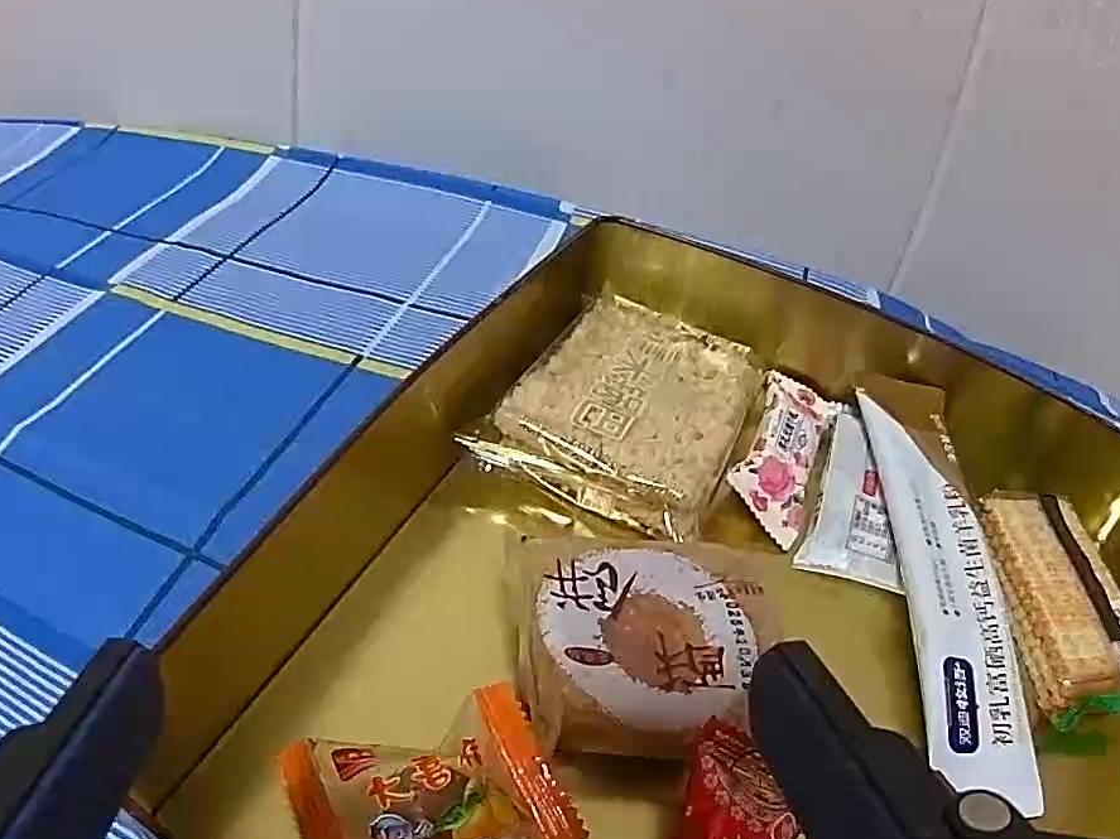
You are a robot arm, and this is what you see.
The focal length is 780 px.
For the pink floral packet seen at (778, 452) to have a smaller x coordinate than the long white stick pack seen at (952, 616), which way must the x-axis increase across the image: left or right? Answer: Right.
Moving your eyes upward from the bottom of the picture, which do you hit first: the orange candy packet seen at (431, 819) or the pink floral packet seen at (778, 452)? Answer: The orange candy packet.
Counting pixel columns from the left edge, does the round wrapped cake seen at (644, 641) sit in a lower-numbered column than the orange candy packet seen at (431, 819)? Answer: No.
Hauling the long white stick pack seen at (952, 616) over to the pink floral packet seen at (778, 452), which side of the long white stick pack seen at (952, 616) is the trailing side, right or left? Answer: Right.
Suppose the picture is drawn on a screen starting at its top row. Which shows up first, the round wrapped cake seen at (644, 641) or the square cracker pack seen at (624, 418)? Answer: The square cracker pack.
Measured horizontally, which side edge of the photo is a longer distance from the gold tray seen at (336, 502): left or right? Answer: Right.
